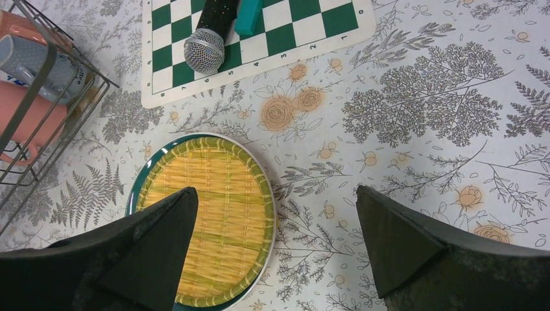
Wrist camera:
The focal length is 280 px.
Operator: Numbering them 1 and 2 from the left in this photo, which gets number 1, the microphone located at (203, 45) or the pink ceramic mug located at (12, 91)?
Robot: the pink ceramic mug
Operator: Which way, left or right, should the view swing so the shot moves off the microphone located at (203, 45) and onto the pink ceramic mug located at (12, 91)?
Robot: left
